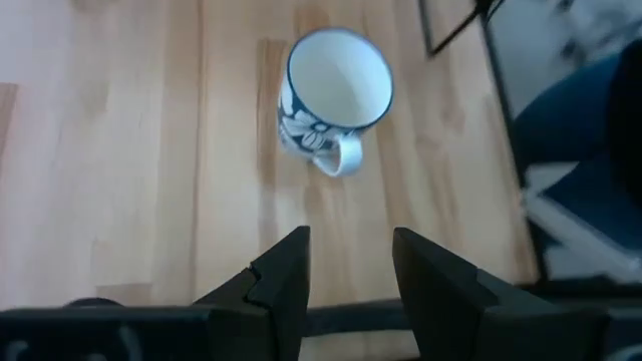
the depth at the surface at [137, 25] in centimeters? Return JSON.
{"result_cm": 30.1}

Would you say the surface at [155, 271] lies more than 10 cm from where the camera is? Return JSON.
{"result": true}

Which one's nearer, the surface at [229, 174] or the surface at [472, 275]? Return JSON.
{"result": "surface at [472, 275]"}

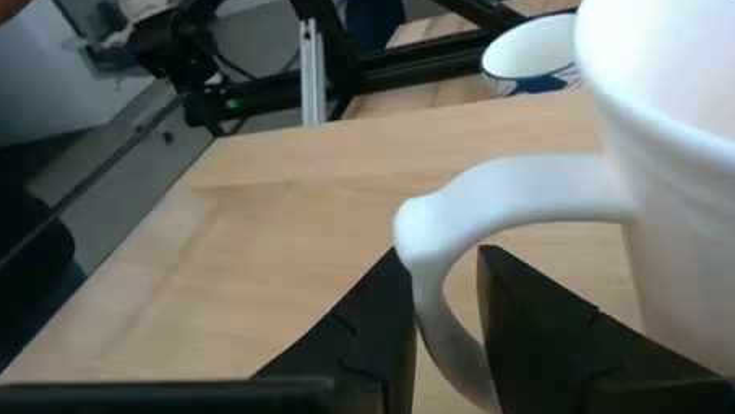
the depth at the surface at [557, 7] in centimeters? Return JSON.
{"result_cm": 61.5}

Would you say the surface at [268, 36] lies more than 600 cm from where the camera is? Return JSON.
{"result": false}

Which one's nearer, the surface at [429, 382] or the surface at [127, 90]? Return JSON.
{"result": "surface at [429, 382]"}

